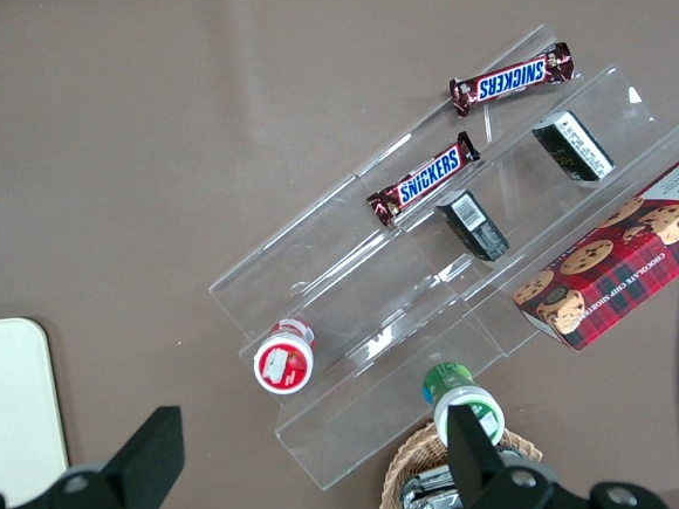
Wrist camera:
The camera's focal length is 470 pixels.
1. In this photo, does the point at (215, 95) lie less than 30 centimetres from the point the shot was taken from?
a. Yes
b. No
b. No
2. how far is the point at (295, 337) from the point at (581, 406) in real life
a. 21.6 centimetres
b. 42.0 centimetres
b. 42.0 centimetres
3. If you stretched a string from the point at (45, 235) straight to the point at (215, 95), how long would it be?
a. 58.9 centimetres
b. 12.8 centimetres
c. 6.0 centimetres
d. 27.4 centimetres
d. 27.4 centimetres
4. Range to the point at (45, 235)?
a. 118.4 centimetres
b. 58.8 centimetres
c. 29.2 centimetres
b. 58.8 centimetres
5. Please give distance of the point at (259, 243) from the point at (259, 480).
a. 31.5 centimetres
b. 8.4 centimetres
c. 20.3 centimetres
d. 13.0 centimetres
a. 31.5 centimetres
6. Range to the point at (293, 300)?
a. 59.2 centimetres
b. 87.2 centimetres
a. 59.2 centimetres
